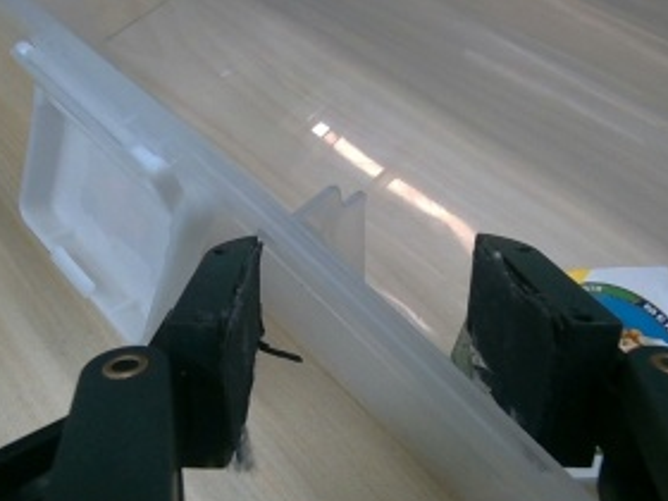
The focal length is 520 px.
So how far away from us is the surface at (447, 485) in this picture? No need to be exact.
About 16 cm.
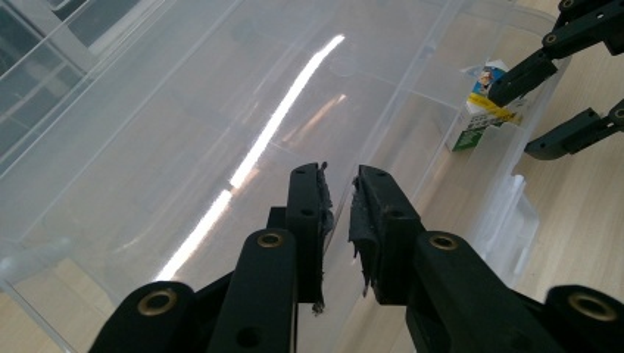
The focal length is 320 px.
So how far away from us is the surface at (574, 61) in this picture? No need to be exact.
About 33 cm.
